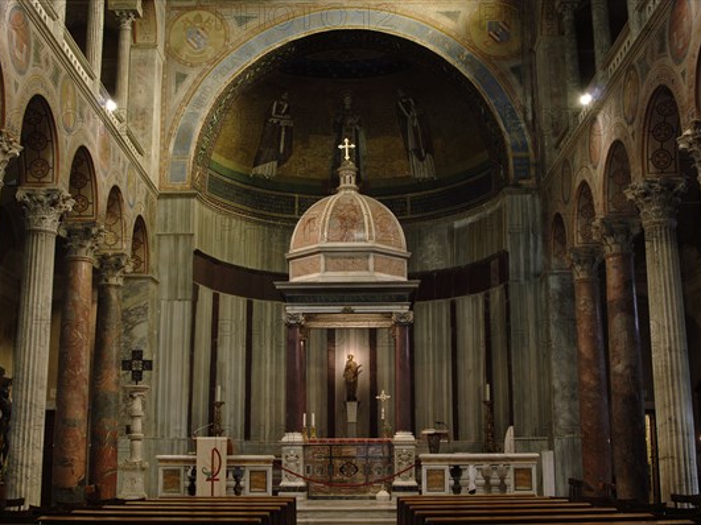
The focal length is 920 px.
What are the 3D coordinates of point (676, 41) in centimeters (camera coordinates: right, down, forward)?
(480, -326, 1364)

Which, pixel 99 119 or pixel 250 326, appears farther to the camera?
pixel 250 326

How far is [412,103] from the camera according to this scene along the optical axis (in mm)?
27512

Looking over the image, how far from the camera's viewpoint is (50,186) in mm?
15764

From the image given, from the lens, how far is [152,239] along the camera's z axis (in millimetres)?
23094

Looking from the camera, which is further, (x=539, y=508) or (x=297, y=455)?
(x=297, y=455)

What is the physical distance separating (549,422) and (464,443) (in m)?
3.83

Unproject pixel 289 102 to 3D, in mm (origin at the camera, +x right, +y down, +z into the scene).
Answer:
(-1819, -4804, 27661)

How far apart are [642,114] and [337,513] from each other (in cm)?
893

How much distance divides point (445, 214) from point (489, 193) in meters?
2.11

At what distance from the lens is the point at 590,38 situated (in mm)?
25027

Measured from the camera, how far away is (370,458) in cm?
1974

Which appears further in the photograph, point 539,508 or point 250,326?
point 250,326

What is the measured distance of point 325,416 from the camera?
27199 millimetres

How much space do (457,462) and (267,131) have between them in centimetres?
1308

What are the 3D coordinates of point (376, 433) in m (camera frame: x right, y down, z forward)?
(0.77, 4.98, 26.90)

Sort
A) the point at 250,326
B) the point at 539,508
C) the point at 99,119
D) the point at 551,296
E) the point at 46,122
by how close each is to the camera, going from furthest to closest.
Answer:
the point at 250,326 → the point at 551,296 → the point at 99,119 → the point at 46,122 → the point at 539,508

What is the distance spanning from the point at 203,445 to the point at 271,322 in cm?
976

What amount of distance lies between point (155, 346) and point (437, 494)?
27.7ft

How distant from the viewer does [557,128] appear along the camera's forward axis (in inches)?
883

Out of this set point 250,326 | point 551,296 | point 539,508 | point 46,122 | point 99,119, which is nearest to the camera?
point 539,508

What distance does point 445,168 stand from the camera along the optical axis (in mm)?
27409

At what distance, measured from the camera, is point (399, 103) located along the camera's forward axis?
91.0 ft
